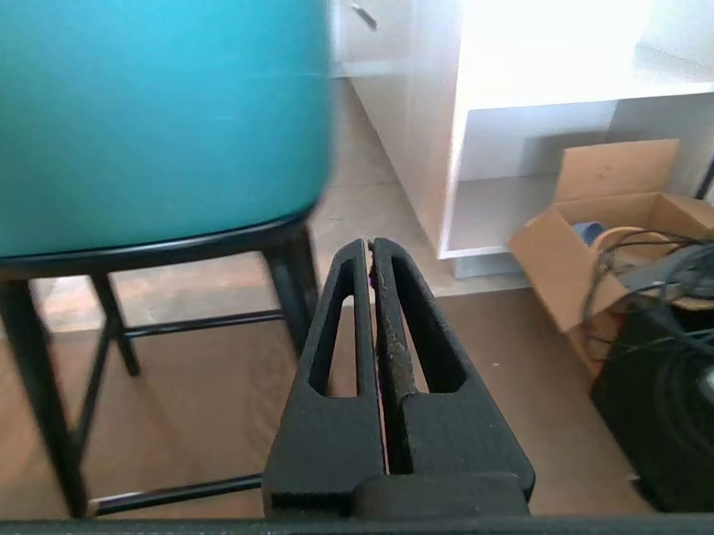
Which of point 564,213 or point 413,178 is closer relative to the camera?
point 564,213

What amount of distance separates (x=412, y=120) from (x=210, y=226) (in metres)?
0.942

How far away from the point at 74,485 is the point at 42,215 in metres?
0.424

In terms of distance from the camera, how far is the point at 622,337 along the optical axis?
0.808 meters

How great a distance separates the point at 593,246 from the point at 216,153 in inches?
33.07

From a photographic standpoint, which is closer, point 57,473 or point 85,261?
point 85,261

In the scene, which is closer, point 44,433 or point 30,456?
point 44,433

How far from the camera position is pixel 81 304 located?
1.120 metres

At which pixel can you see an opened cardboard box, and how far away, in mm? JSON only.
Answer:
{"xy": [608, 219], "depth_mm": 1076}

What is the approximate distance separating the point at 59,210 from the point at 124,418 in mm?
685

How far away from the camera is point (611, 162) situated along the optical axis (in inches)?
39.33

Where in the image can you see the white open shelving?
(559, 140)

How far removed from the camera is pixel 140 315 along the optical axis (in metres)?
1.087

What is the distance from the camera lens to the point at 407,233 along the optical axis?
134.1cm

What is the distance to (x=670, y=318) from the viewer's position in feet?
2.191

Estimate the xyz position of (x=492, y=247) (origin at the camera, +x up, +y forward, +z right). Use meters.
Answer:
(0.043, 1.075, 0.303)

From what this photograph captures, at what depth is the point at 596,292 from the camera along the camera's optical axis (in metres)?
0.823

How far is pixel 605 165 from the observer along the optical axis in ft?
3.279

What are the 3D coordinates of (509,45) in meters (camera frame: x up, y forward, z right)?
(0.528, 1.147, 0.363)
